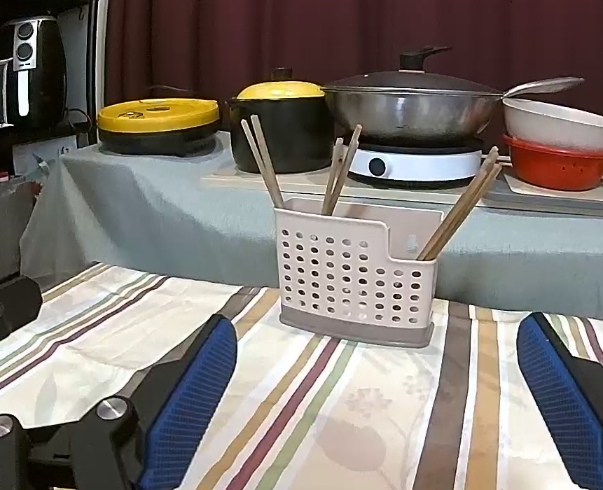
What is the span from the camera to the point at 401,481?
0.941ft

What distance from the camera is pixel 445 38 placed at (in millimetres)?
933

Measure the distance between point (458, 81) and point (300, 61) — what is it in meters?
0.600

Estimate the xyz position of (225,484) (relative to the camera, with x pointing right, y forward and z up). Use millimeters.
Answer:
(-65, 291, -182)

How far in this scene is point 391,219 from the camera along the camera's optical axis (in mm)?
482

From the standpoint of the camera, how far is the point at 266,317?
0.546m

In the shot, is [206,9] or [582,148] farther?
[206,9]

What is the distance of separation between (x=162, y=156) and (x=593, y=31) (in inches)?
41.73

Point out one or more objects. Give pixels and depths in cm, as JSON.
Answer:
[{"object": "pale perforated utensil holder", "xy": [354, 275], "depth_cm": 46.2}, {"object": "striped tablecloth", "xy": [413, 457], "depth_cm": 31.0}]

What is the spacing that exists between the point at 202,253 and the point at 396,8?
0.755m

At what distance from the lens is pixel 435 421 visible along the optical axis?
0.347 meters

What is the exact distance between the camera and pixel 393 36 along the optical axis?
0.985 meters

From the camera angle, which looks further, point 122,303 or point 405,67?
point 405,67

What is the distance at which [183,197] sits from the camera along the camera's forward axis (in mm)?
754

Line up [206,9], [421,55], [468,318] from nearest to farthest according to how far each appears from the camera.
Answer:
[468,318]
[421,55]
[206,9]

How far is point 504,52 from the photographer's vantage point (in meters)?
0.908

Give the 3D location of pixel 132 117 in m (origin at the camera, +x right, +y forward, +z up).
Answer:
(-0.369, 0.840, 0.257)

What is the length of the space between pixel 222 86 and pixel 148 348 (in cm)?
92.4
